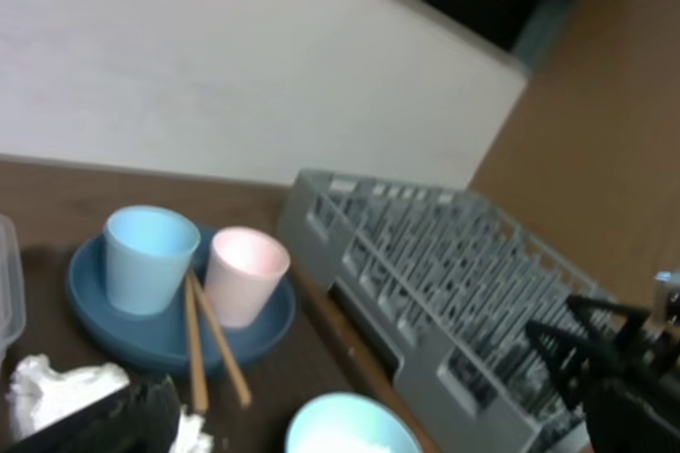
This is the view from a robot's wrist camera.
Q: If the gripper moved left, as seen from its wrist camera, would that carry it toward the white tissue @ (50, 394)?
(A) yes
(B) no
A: A
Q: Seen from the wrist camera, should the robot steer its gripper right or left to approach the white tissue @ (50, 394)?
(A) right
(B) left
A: B
